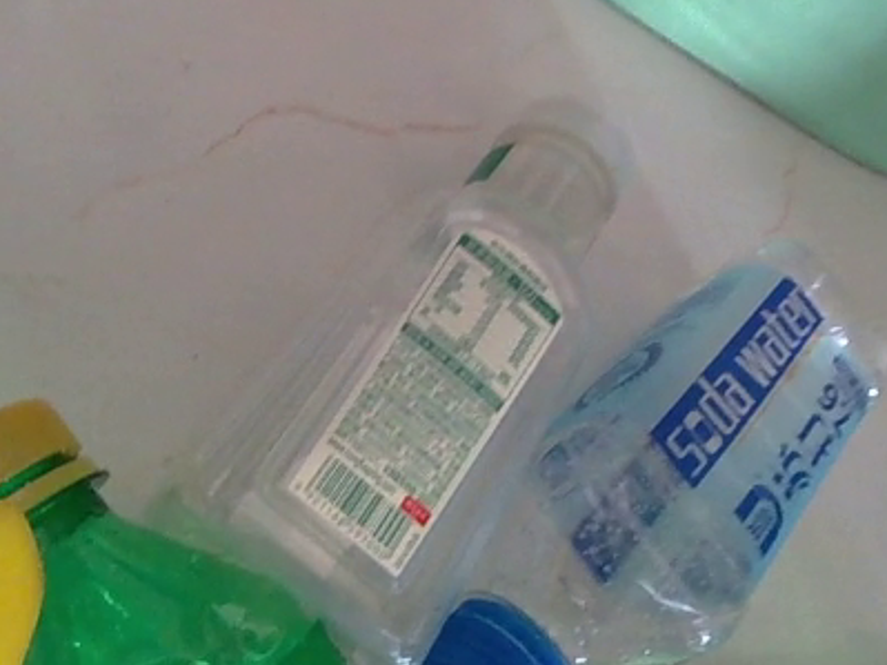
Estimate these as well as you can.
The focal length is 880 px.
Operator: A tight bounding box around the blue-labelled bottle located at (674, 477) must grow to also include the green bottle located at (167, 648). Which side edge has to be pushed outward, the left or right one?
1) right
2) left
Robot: 2
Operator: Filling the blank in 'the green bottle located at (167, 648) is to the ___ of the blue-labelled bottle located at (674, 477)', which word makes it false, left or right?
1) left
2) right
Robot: 2
